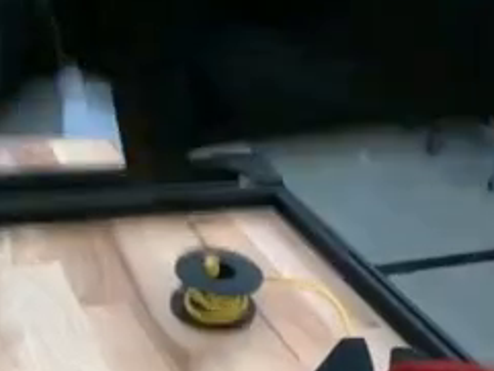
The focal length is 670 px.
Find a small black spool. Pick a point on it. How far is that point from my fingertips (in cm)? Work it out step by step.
Where the fingertips would meet: at (383, 370), depth ≈ 10.9 cm
Small black spool: at (240, 277), depth ≈ 50.5 cm
Ahead = object depth - fingertip depth = 50.5 - 10.9 = 39.6 cm
Right of the fingertips ≈ -7.0 cm
Down from the fingertips ≈ -0.3 cm
Distance = sqrt(ahead^2 + right^2 + down^2) = sqrt(39.6^2 + (-7.0)^2 + (-0.3)^2) = 40.2 cm
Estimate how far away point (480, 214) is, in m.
2.777
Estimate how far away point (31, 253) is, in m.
0.530
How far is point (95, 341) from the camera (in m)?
0.458
